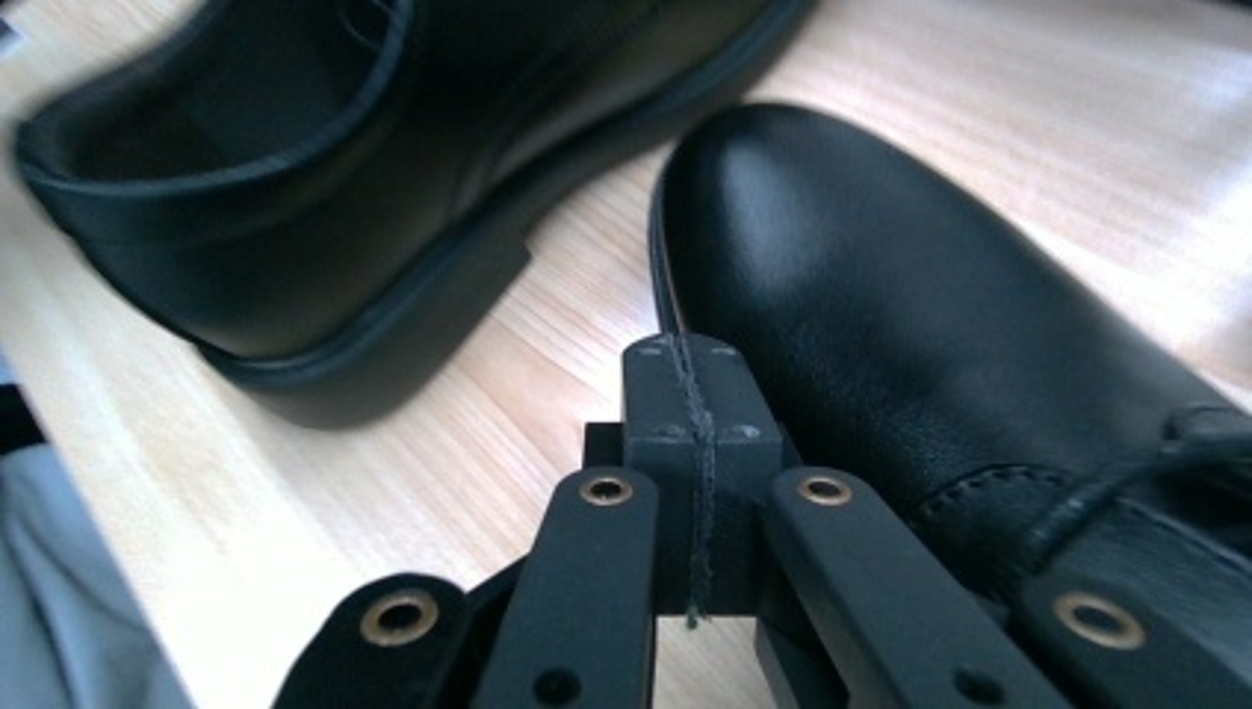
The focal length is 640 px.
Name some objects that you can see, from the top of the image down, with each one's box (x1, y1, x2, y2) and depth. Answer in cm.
- black leather shoe: [15, 0, 812, 419], 14.1 cm
- gray fabric: [0, 446, 189, 709], 19.0 cm

